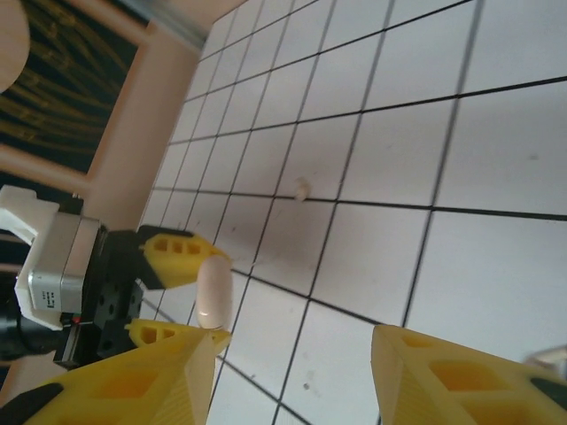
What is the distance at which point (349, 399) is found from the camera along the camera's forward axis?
10.95 inches

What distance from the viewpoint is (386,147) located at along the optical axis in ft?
1.084

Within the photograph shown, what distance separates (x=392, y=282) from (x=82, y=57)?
74.6 centimetres

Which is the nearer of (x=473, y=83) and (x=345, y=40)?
(x=473, y=83)

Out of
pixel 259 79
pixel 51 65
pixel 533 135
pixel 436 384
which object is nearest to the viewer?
pixel 436 384

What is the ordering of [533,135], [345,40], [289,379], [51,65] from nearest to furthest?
[533,135] → [289,379] → [345,40] → [51,65]

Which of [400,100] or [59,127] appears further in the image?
[59,127]

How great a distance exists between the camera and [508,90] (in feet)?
0.868

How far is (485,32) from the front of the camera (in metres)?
0.293

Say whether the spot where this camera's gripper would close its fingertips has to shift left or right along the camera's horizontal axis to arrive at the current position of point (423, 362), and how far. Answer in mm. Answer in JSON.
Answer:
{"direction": "right", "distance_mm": 25}

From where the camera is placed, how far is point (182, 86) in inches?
32.88

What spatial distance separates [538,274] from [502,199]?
0.056 m

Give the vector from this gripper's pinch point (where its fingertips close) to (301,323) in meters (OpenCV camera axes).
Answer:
(0.016, 0.069, 0.244)

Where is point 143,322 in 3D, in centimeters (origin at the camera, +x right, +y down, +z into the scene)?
(-8.8, 6.7, 21.8)

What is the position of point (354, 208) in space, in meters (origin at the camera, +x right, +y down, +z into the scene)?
(0.069, -0.007, 0.336)

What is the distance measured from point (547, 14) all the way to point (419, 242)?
0.640ft

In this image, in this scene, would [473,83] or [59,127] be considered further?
[59,127]

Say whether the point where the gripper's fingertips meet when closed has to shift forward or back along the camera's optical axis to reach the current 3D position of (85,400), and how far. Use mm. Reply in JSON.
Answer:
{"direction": "back", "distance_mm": 34}

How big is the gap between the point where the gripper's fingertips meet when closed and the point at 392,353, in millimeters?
28

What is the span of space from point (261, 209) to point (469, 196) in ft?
0.799

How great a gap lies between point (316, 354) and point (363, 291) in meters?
0.073

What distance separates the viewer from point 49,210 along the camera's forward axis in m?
0.189

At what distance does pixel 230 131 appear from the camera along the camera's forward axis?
1.850 feet

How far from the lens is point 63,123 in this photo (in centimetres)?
68.8

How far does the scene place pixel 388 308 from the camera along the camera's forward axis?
27.9 cm

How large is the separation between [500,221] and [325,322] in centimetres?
16.5

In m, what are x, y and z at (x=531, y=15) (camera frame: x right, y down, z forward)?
(0.193, -0.156, 0.270)
